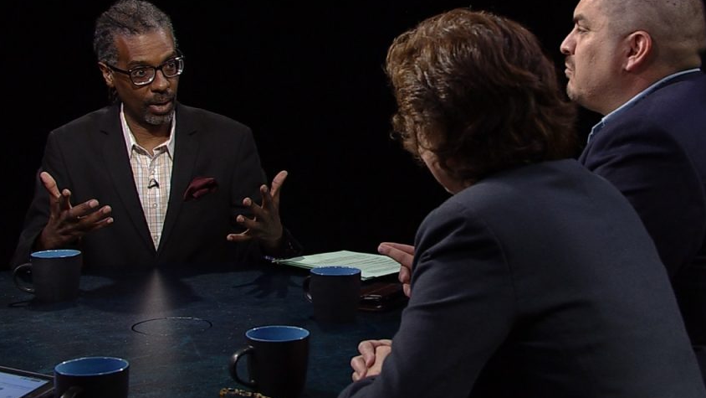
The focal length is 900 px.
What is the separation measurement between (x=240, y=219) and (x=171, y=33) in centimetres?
88

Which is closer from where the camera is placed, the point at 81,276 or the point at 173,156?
the point at 81,276

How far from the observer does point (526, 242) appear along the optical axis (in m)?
1.13

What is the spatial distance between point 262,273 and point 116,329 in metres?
0.65

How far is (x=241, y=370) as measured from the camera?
1.57 m

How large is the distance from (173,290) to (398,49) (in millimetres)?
1105

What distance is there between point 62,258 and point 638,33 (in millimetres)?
1452

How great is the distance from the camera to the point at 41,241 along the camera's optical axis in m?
2.56

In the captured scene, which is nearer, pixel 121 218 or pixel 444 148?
pixel 444 148

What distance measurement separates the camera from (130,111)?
310 cm

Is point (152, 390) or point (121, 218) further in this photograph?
point (121, 218)

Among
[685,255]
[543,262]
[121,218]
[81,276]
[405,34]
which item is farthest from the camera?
[121,218]

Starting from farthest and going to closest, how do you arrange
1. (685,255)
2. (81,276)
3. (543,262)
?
(81,276)
(685,255)
(543,262)

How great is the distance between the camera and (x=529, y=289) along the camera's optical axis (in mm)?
1130

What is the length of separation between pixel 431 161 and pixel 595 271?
1.01ft

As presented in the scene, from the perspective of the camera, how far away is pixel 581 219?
1.19m

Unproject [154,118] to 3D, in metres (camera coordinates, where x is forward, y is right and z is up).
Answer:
(3.05, -0.67, 0.27)

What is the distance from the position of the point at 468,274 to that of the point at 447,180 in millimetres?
249

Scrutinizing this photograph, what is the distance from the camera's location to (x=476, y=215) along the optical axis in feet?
3.71

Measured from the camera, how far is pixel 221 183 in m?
3.08

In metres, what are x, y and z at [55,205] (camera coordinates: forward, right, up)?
(2.46, -0.81, -0.02)

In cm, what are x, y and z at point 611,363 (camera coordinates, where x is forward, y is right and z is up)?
(116, 33, -21)

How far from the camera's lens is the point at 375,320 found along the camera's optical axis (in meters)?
1.97
